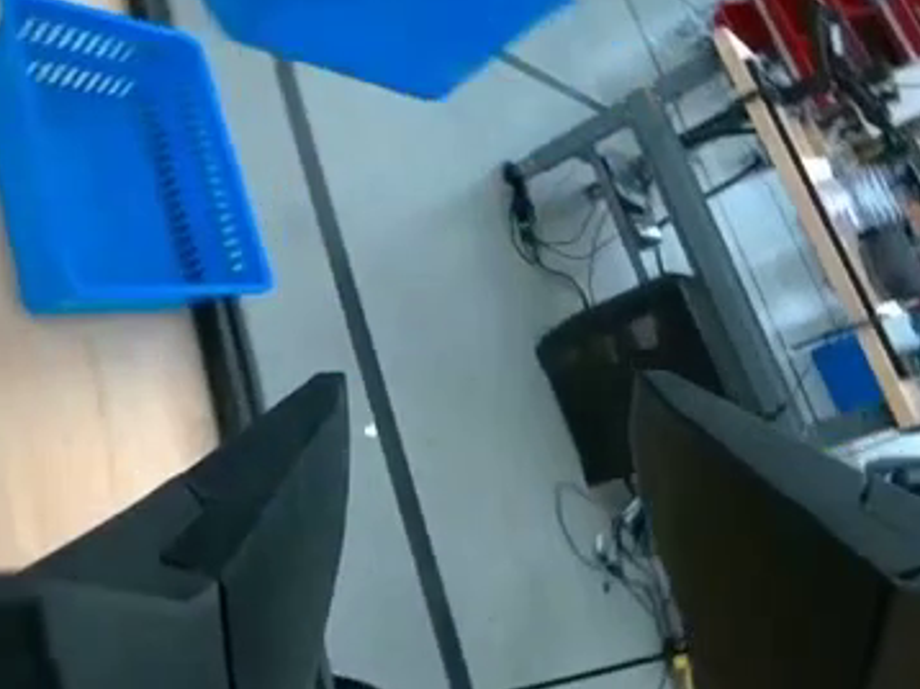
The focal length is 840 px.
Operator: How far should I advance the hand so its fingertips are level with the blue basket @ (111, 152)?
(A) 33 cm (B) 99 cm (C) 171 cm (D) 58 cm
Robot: A
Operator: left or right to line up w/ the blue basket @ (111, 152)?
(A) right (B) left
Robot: B
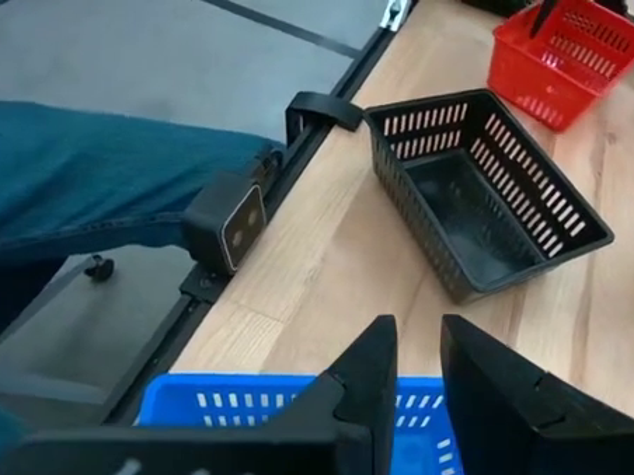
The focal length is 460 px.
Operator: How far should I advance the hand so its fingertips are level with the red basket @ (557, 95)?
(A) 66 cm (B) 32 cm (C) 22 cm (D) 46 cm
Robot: B
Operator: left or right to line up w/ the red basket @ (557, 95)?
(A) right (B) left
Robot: A
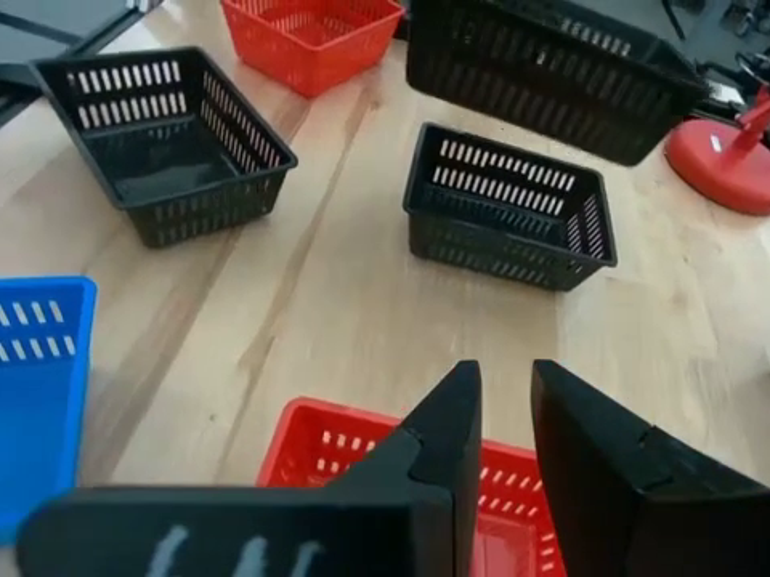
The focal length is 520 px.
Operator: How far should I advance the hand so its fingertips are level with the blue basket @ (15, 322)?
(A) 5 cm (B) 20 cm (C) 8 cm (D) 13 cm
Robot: D
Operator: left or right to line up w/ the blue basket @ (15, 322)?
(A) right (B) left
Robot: B
